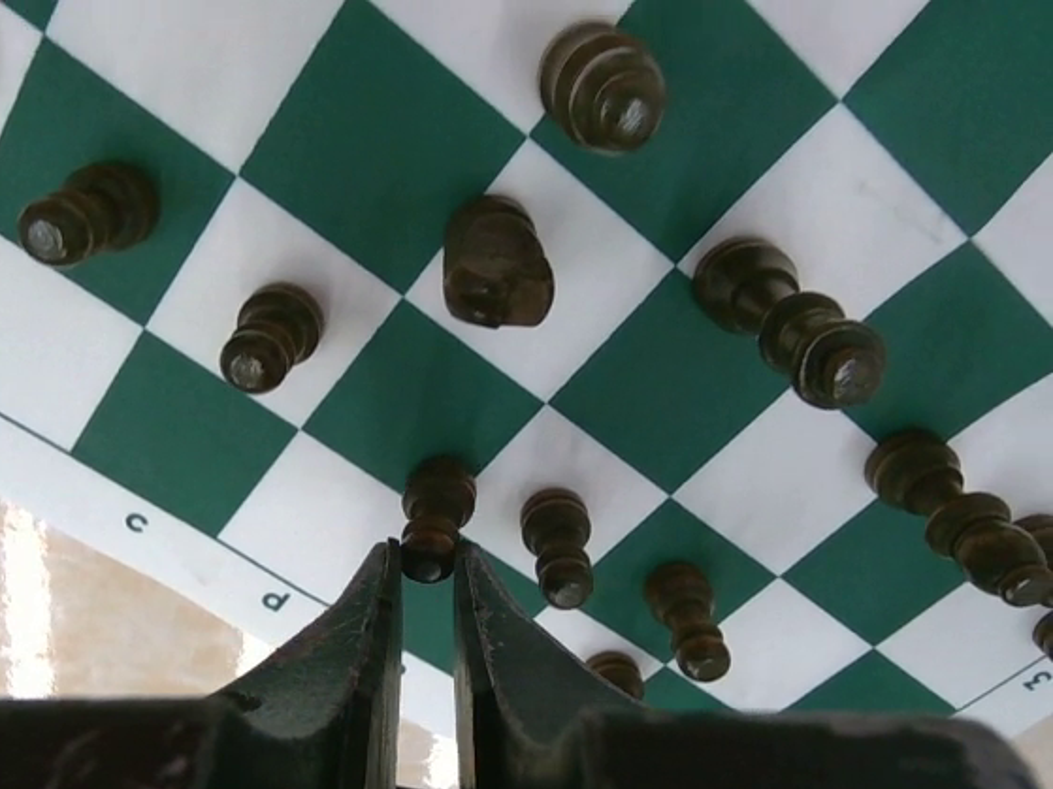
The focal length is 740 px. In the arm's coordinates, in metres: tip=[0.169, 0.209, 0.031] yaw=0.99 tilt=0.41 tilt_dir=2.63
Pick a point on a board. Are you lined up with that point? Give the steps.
Board: at (313, 136)
Going straight down, the gripper lands at: (431, 558)
Offset right in the image ≈ -0.022 m
Offset up in the image ≈ 0.078 m
Image right, in the arm's axes = (cos(yaw), sin(yaw)) = (cos(0.99), sin(0.99)) = (0.549, 0.836)
Image up, in the arm's axes = (-sin(yaw), cos(yaw)) = (-0.836, 0.549)
Move = offset right · image right + offset up · image up = -0.022 · (0.549, 0.836) + 0.078 · (-0.836, 0.549) = (-0.077, 0.024) m
Goal = tip + move = (0.169, 0.209) + (-0.077, 0.024) = (0.092, 0.233) m
Distance to move = √((-0.077)² + 0.024²) = 0.081 m
Lined up (within 0.02 m)? 0.081 ≥ 0.02, so no
